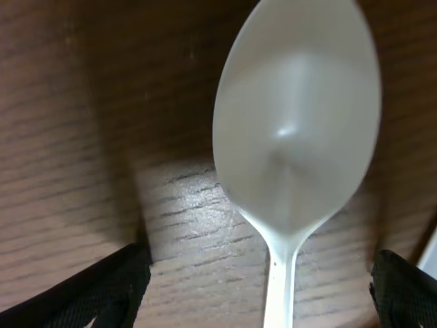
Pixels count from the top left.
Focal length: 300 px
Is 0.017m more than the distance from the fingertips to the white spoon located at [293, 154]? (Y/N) N
